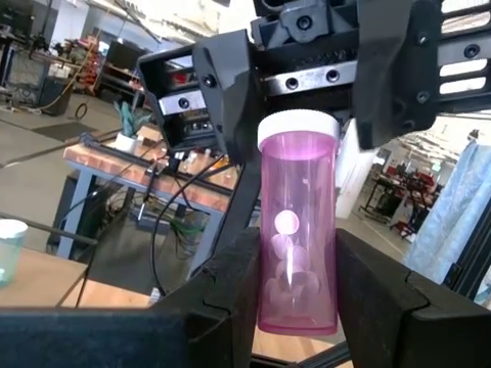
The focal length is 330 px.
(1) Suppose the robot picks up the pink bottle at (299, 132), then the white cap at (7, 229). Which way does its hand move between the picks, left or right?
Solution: left
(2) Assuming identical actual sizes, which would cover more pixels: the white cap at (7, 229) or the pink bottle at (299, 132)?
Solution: the pink bottle
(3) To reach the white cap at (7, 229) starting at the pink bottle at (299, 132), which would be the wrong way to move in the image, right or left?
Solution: right
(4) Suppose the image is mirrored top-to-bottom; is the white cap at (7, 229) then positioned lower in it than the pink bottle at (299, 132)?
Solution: no
